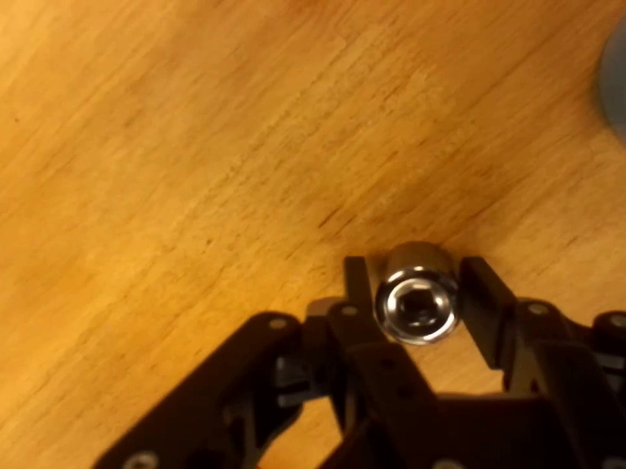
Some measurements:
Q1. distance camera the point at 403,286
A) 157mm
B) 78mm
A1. A)

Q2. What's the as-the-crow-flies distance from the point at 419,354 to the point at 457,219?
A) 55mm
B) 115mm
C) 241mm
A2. A)

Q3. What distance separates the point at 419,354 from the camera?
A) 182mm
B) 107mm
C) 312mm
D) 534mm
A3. A)

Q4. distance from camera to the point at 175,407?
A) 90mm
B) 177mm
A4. A)

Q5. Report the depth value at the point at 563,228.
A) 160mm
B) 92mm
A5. A)

